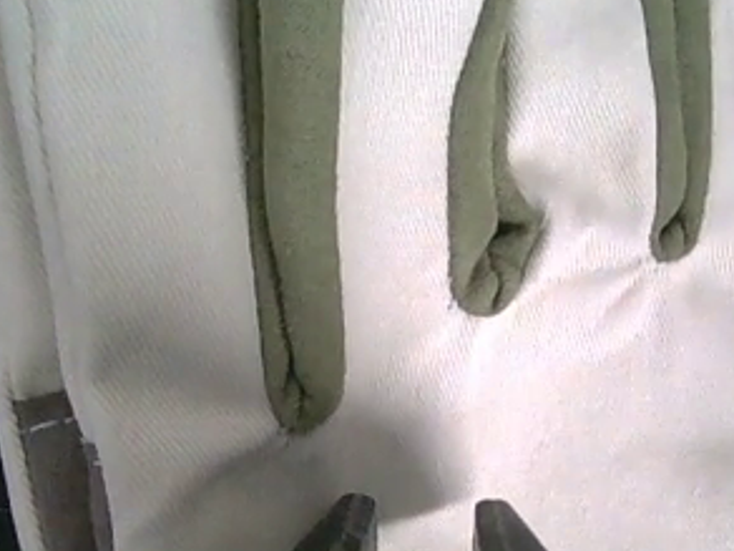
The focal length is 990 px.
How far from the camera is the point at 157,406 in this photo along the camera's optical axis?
0.390ft

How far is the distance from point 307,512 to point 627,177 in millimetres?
68

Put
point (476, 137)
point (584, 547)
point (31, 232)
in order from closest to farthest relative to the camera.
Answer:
1. point (31, 232)
2. point (476, 137)
3. point (584, 547)

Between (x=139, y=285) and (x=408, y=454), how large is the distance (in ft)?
0.15

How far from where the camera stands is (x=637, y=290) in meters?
0.15

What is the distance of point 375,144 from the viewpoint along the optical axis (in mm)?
132

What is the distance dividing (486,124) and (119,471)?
66 mm

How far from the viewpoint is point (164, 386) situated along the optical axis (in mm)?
119

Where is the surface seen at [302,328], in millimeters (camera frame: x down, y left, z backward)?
(7, 8, -126)

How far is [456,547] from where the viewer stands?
14.8 cm

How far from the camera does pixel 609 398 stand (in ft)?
0.51

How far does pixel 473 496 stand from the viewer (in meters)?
0.15

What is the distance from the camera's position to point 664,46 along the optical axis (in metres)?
0.15

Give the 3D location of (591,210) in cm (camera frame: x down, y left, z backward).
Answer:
(-1.0, -3.4, -14.8)

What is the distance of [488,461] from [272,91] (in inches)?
2.53

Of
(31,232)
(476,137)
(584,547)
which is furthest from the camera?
(584,547)

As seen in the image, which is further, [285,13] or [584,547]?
[584,547]

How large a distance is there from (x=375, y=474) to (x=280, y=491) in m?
0.02

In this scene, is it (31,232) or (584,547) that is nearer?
(31,232)

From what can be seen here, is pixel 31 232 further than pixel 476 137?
No

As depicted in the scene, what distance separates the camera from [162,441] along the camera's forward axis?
0.12 m

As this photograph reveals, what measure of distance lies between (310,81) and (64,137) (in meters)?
0.03

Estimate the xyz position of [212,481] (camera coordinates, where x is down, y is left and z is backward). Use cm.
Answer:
(2.6, 1.9, -12.3)
